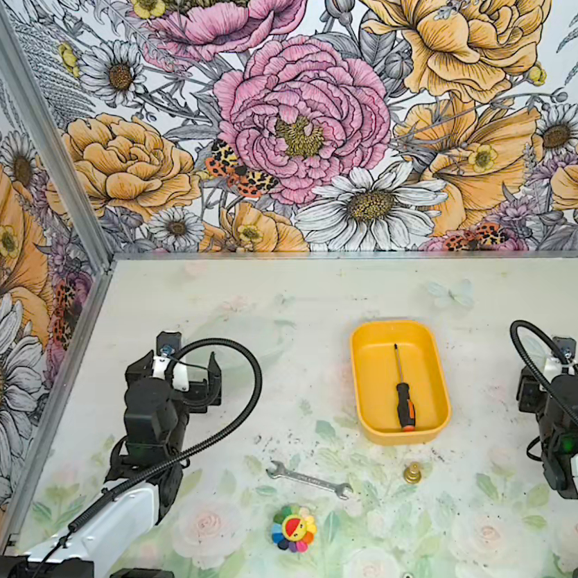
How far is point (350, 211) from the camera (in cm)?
118.6
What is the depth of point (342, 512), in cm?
86.3
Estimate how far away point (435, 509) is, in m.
0.869
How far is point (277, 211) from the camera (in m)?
1.187
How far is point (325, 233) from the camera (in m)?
1.233
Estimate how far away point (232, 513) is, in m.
0.864
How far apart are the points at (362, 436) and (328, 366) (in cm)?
16.5
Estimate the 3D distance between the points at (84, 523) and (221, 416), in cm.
46.0
